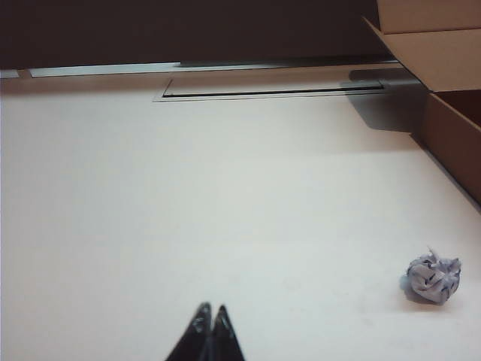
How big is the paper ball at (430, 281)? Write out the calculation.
Actual size ≈ 3.2 cm
Edges: (424, 300), (440, 257)
Apparent size = √((440 − 424)² + (300 − 257)²) = 46 px
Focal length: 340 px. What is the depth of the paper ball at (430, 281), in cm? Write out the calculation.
Distance from the camera = focal length × actual size ÷ apparent size = 340 × 3.2 ÷ 46 = 23.7 cm
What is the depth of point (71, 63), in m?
0.682
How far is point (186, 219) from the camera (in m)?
0.326
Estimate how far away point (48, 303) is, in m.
0.257
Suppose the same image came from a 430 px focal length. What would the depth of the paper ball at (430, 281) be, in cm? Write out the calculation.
Distance from the camera = focal length × actual size ÷ apparent size = 430 × 3.2 ÷ 46 = 29.9 cm
